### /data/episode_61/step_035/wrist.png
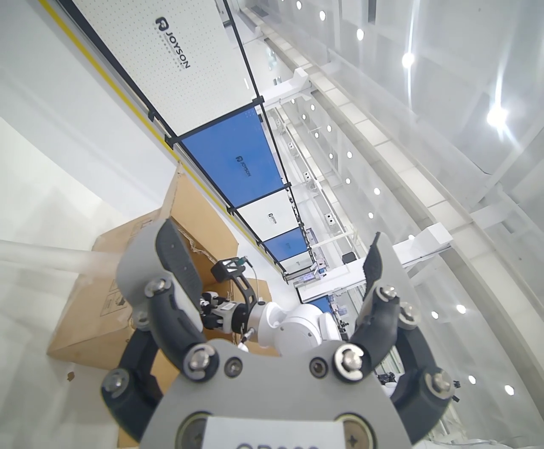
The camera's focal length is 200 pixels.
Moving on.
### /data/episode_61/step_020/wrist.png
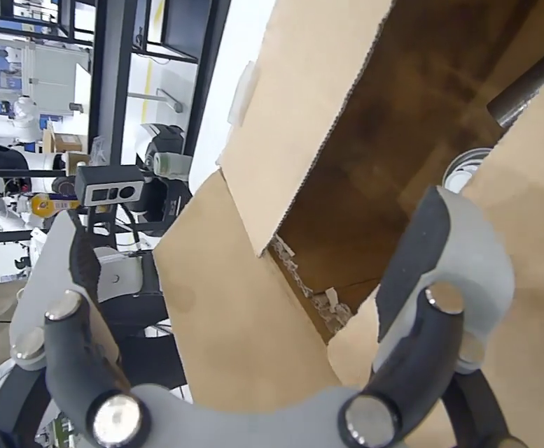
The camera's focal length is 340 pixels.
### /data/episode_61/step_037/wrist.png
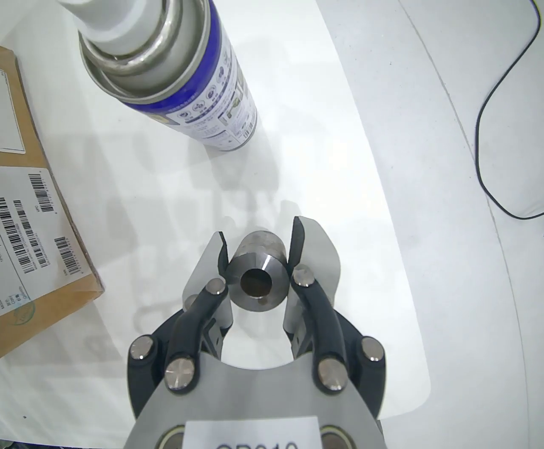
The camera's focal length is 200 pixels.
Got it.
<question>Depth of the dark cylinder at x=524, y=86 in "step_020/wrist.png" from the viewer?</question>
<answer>0.22 meters</answer>
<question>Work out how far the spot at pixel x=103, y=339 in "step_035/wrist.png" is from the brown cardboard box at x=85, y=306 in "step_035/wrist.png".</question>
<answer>0.08 meters</answer>
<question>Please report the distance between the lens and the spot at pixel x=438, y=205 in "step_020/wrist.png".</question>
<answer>0.09 meters</answer>
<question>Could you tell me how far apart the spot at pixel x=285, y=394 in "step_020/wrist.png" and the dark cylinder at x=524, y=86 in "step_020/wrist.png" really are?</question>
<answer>0.25 meters</answer>
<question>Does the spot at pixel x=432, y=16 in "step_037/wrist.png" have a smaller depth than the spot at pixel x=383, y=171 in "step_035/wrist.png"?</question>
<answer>yep</answer>
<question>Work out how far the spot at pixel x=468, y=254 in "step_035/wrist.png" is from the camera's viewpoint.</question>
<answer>6.38 meters</answer>
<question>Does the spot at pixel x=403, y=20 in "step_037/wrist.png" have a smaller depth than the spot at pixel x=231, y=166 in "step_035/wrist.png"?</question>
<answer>yep</answer>
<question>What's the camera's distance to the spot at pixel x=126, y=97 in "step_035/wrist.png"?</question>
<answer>1.76 meters</answer>
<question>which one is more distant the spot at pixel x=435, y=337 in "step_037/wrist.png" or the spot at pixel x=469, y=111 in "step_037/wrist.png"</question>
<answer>the spot at pixel x=435, y=337 in "step_037/wrist.png"</answer>
